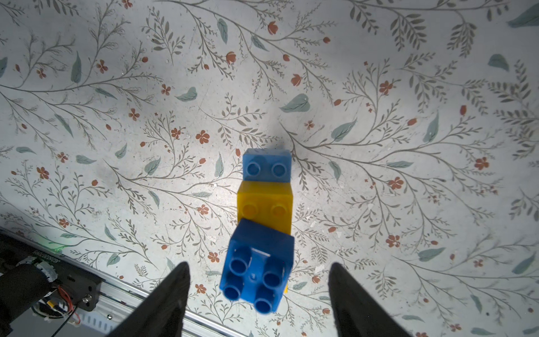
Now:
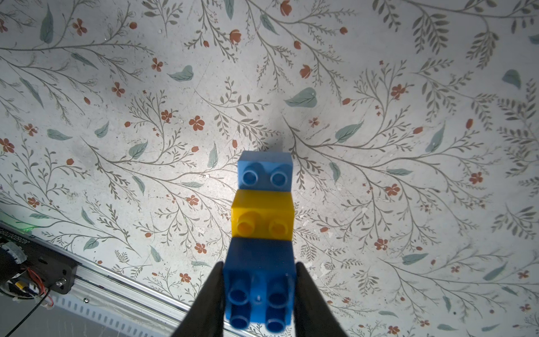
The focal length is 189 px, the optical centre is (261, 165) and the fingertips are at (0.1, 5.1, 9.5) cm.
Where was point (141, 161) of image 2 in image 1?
[155, 176]
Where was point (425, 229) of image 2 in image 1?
[437, 221]
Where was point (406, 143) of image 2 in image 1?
[402, 135]
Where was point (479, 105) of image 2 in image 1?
[470, 91]
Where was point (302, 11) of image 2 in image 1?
[287, 28]
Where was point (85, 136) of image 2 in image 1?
[107, 159]
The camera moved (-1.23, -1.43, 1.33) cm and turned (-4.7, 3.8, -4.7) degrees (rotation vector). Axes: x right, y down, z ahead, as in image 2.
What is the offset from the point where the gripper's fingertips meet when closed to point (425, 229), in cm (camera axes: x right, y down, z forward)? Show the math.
Same point in image 1: (437, 221)
Lens distortion: small
Without the rotation = (437, 221) rotated by (4.7, -3.8, 4.7) degrees = (407, 214)
Shift in x = 407 - 425 = -18 px
Pixels from centre = 407 - 261 = 146 px
Depth = (focal length × move right - pixels from centre × move ahead) / shift = (189 × (-1.23) - 146 × 1.33) / (-18) = (-232.47 - 194.18) / (-18) = -426.65 / (-18) = 23.7 cm
Right of the camera ≈ 20.7 cm
Down from the camera ≈ 7.5 cm
Offset = (right, down, depth) - fingertips = (20.7, 7.5, 23.7) - (0.1, 5.1, 9.5) = (20.6, 2.4, 14.2) cm
Would closing now pinch that exact spot? no
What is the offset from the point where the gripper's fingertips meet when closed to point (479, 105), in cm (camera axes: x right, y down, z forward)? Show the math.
Same point in image 1: (470, 91)
Lens distortion: small
Without the rotation = (470, 91) rotated by (4.7, -3.8, 4.7) degrees = (455, 95)
Shift in x = 455 - 479 = -24 px
Pixels from centre = 455 - 261 = 194 px
Depth = (focal length × move right - pixels from centre × move ahead) / shift = (189 × (-1.23) - 194 × 1.33) / (-24) = (-232.47 - 258.02) / (-24) = -490.49 / (-24) = 20.4 cm
Right of the camera ≈ 23.7 cm
Down from the camera ≈ -6.0 cm
Offset = (right, down, depth) - fingertips = (23.7, -6.0, 20.4) - (0.1, 5.1, 9.5) = (23.6, -11.1, 10.9) cm
Would closing now pinch that exact spot? no
